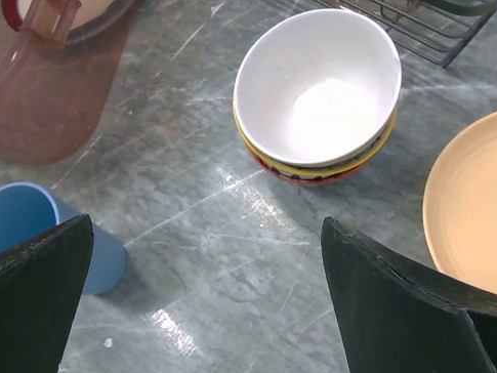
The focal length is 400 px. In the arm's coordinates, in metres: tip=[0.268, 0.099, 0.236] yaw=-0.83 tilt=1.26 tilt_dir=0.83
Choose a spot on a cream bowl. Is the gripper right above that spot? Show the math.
Cream bowl: at (317, 87)
Spot straight below the gripper: (282, 291)
Gap right in the picture ≈ 0.045 m
Gap up in the picture ≈ 0.153 m
Picture right, in the arm's axes = (cos(yaw), sin(yaw)) = (cos(-0.83), sin(-0.83)) = (0.675, -0.738)
Picture up, in the arm's axes = (-sin(yaw), cos(yaw)) = (0.738, 0.675)
Move = gap right · picture right + gap up · picture up = 0.045 · (0.675, -0.738) + 0.153 · (0.738, 0.675) = (0.143, 0.070) m
Goal = tip + move = (0.268, 0.099) + (0.143, 0.070) = (0.411, 0.169) m
Distance to move = √(0.143² + 0.070²) = 0.159 m
Lined up (within 0.02 m)? 0.159 ≥ 0.02, so no
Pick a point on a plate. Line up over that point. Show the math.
Plate: at (481, 202)
Spot straight below the gripper: (282, 291)
Gap right in the picture ≈ 0.167 m
Gap up in the picture ≈ 0.065 m
Picture right, in the arm's axes = (cos(yaw), sin(yaw)) = (cos(-0.83), sin(-0.83)) = (0.675, -0.738)
Picture up, in the arm's axes = (-sin(yaw), cos(yaw)) = (0.738, 0.675)
Move = gap right · picture right + gap up · picture up = 0.167 · (0.675, -0.738) + 0.065 · (0.738, 0.675) = (0.161, -0.079) m
Goal = tip + move = (0.268, 0.099) + (0.161, -0.079) = (0.429, 0.020) m
Distance to move = √(0.161² + (-0.079)²) = 0.179 m
Already lined up (within 0.02 m)? 0.179 ≥ 0.02, so no
